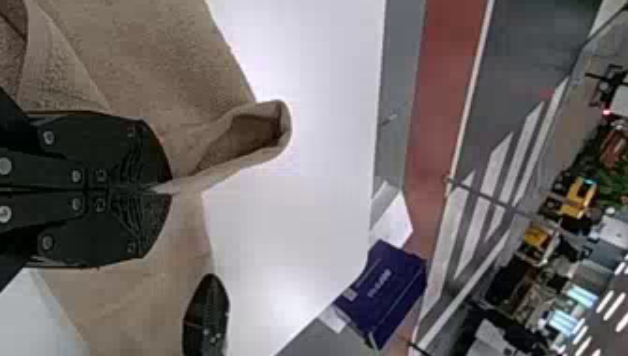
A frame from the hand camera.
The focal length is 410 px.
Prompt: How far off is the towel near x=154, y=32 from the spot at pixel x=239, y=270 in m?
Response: Best guess: 0.36m.

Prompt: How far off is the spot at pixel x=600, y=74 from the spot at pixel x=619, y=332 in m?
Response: Best guess: 4.63m.

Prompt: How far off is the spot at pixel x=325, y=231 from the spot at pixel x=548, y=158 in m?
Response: Best guess: 7.01m.

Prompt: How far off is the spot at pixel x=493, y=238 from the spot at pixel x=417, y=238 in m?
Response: Best guess: 3.08m.

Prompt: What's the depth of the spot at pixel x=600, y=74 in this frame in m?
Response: It's about 6.43m away.

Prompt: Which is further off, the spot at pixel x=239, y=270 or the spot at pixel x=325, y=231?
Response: It would be the spot at pixel x=325, y=231.

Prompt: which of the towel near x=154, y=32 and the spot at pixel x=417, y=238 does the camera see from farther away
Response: The spot at pixel x=417, y=238 is the more distant one.

